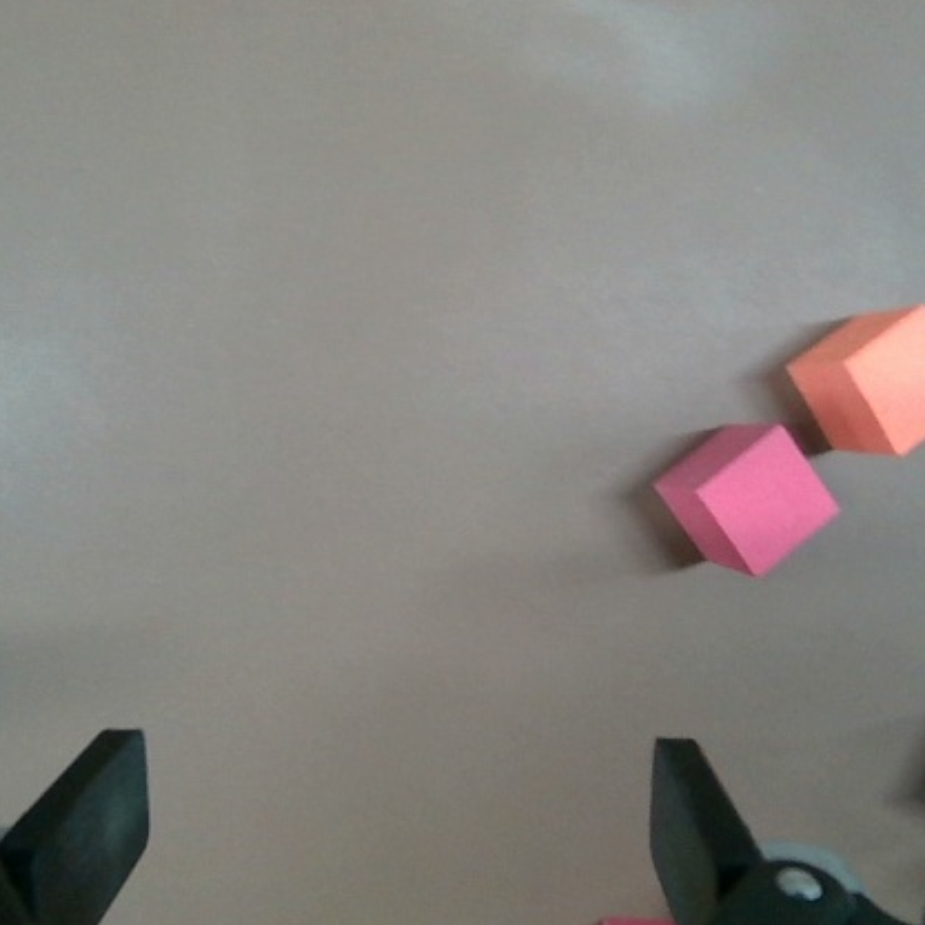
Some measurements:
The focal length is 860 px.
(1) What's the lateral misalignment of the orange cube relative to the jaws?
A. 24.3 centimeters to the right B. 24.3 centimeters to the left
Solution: A. 24.3 centimeters to the right
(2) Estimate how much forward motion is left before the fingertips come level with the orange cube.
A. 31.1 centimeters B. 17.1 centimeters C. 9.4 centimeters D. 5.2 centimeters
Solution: A. 31.1 centimeters
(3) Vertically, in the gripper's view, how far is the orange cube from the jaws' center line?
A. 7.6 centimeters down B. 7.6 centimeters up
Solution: B. 7.6 centimeters up
